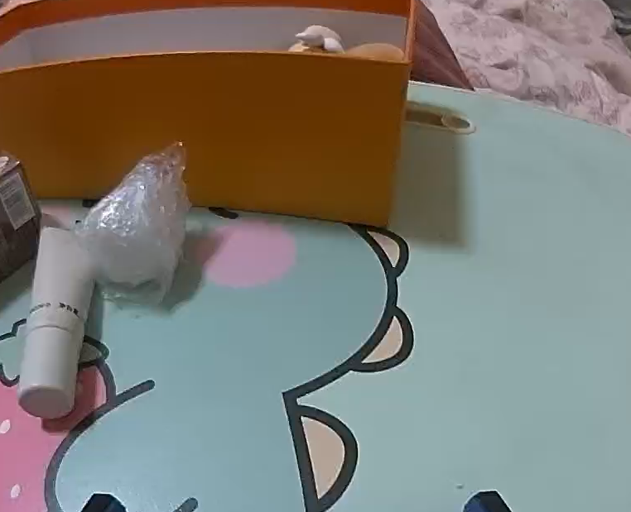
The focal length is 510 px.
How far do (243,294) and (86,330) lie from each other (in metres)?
0.05

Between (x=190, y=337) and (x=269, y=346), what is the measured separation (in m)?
0.02

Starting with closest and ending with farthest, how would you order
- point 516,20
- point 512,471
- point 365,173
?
point 512,471 < point 365,173 < point 516,20

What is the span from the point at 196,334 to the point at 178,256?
28 millimetres

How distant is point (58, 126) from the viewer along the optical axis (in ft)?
0.56

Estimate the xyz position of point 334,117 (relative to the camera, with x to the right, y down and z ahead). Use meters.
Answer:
(0.006, -0.045, 0.159)

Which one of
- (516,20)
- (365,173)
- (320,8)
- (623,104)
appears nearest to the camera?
(365,173)

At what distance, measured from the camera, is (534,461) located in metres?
0.12

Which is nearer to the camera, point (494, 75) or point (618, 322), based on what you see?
point (618, 322)

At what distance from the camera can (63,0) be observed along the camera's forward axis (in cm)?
25.5

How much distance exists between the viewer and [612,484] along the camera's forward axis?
0.12 meters

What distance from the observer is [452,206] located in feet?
0.66

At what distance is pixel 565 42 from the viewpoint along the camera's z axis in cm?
64.1

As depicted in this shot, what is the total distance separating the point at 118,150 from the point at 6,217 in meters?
0.05

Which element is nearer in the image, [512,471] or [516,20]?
[512,471]

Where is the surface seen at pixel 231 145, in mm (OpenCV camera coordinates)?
(-28, -39, 173)

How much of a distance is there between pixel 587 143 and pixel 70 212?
266 mm

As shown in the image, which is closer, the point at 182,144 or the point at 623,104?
the point at 182,144

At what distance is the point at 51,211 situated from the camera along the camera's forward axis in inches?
7.68

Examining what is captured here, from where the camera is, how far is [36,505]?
10.5cm

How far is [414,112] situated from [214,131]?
13.2 centimetres

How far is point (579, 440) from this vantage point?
0.13m

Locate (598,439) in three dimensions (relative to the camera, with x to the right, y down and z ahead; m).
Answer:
(0.084, 0.049, 0.126)
